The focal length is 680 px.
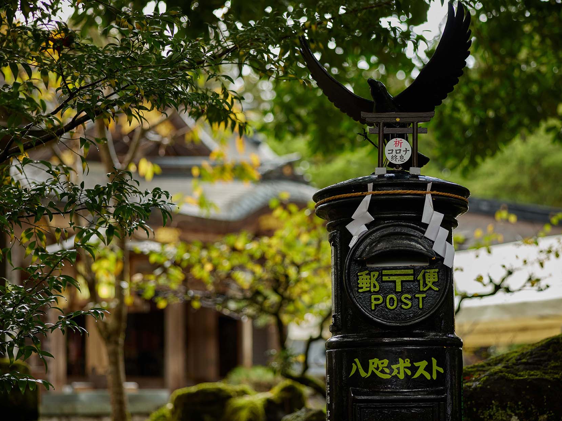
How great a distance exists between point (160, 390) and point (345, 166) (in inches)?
398

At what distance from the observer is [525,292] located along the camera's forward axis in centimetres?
1083

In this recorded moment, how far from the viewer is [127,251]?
8.30 m

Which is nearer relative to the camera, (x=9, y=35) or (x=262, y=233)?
(x=9, y=35)

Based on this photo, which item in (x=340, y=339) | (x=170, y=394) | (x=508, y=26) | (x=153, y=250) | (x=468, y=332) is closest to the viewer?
(x=340, y=339)

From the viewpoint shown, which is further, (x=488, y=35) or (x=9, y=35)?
(x=488, y=35)

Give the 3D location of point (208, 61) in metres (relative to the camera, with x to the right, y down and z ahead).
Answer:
(-0.42, -0.87, 4.02)

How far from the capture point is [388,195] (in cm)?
351

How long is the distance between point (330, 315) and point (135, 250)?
283cm

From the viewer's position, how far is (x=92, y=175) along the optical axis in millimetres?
16962

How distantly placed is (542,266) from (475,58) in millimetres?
6301

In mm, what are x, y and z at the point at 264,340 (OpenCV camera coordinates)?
(-460, 3657, 19251)

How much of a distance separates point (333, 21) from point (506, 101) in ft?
17.5

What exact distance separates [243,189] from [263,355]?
5012mm

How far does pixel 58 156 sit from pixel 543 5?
17.4ft

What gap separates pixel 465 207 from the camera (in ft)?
12.5

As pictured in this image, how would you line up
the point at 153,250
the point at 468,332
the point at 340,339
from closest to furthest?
the point at 340,339 < the point at 153,250 < the point at 468,332

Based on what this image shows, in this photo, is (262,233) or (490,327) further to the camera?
(262,233)

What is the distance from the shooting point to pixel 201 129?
49.1 ft

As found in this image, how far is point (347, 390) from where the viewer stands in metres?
3.54

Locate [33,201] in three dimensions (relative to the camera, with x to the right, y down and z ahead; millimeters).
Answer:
(-1240, -45, 3426)

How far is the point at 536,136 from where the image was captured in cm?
2114

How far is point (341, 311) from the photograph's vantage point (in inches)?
145
